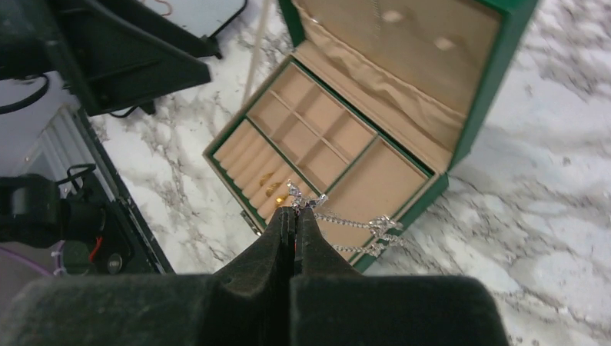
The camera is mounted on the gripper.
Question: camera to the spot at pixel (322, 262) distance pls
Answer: Approx. 8.4 cm

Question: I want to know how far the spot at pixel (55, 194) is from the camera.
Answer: Approx. 46.0 cm

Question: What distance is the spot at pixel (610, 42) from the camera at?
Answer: Approx. 31.2 cm

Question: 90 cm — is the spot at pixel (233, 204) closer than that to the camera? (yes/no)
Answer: Yes

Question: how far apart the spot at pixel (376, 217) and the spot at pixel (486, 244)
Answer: Approx. 10.9 cm

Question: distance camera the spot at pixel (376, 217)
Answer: Approx. 32.6 cm

